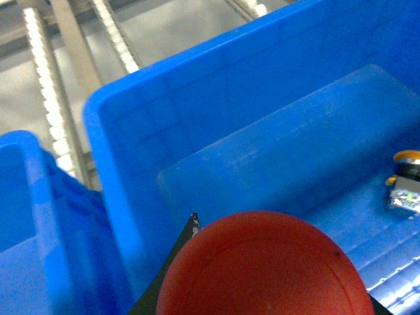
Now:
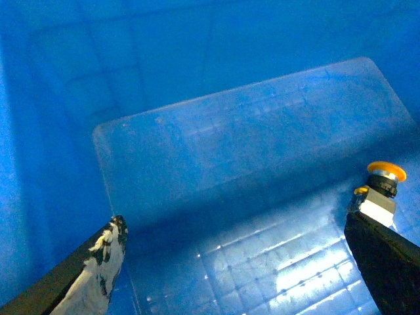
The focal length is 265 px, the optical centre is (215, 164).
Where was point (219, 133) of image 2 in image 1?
[253, 158]
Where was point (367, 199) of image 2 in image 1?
[397, 187]
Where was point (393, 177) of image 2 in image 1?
[418, 162]
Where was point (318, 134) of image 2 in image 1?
[340, 140]
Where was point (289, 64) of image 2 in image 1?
[299, 89]
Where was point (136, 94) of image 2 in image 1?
[182, 143]
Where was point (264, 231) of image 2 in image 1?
hidden
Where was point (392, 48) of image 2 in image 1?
[391, 51]
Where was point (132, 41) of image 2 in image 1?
[174, 107]
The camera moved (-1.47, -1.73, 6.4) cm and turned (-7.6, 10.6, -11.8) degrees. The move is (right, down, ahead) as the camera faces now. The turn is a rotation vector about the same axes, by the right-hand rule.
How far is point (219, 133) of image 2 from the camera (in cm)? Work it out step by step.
Same point in image 1: (253, 158)
Lens distortion: small
Corrected for the turn = (253, 158) rotated by (7.6, -10.6, 11.8) degrees = (208, 126)
Parallax in x = 208 - 219 = -11 px
Pixels from centre = 208 - 215 = -7 px
Depth = (focal length × move right - pixels from centre × move ahead) / parallax = (265 × (-1.47) - (-7) × 6.4) / (-11) = (-389.55 - (-44.8)) / (-11) = -344.75 / (-11) = 31.3 cm
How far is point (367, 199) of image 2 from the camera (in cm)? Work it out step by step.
Same point in image 1: (397, 187)
Lens distortion: small
Corrected for the turn = (397, 187) rotated by (7.6, -10.6, 11.8) degrees = (327, 180)
Parallax in x = 327 - 367 = -40 px
Pixels from centre = 327 - 215 = 112 px
Depth = (focal length × move right - pixels from centre × move ahead) / parallax = (265 × (-1.47) - 112 × 6.4) / (-40) = (-389.55 - 716.8) / (-40) = -1106.35 / (-40) = 27.7 cm
